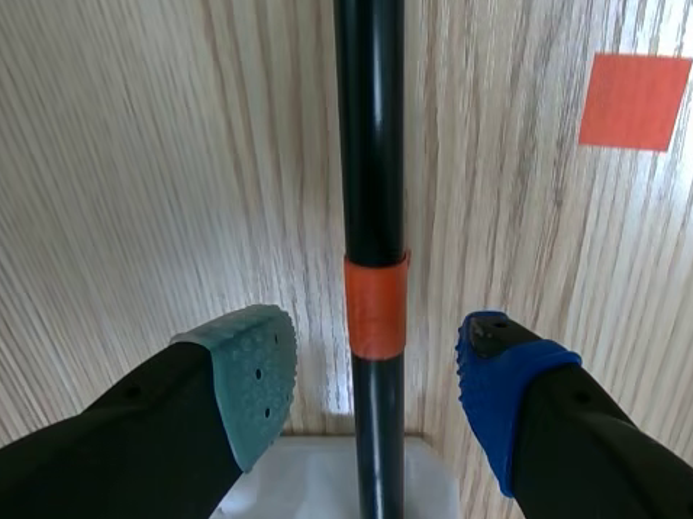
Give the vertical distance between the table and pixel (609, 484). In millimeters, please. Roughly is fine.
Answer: 82 mm
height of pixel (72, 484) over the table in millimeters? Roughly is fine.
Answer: 84 mm
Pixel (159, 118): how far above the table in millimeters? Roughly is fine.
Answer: 0 mm
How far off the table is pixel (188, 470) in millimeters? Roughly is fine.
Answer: 70 mm
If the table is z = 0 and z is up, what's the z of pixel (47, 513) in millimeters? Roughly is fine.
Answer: 88 mm
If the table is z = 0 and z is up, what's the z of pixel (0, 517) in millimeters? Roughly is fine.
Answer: 91 mm
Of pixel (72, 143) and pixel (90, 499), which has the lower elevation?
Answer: Pixel (72, 143)
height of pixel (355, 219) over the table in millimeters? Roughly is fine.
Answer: 25 mm
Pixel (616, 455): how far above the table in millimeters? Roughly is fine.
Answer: 80 mm
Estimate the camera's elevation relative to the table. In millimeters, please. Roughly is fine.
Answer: 121 mm
